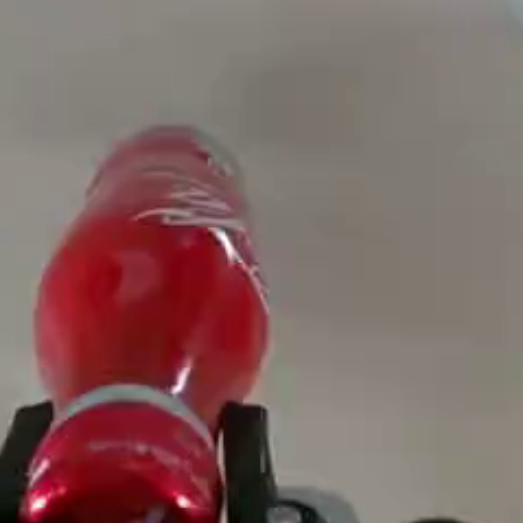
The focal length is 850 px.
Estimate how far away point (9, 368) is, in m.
0.680
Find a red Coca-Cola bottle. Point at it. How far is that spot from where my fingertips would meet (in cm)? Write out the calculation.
Where the fingertips would meet: at (146, 440), depth ≈ 15.6 cm
Red Coca-Cola bottle: at (154, 305), depth ≈ 16.1 cm
Forward = object depth − fingertip depth = 16.1 − 15.6 = 0.5 cm
Right of the fingertips ≈ 0.1 cm
Down from the fingertips ≈ -2.4 cm
Distance = √(forward² + right² + down²) = √(0.5² + 0.1² + (-2.4)²) = 2.5 cm
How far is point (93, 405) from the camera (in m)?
0.123
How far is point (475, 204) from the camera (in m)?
0.519
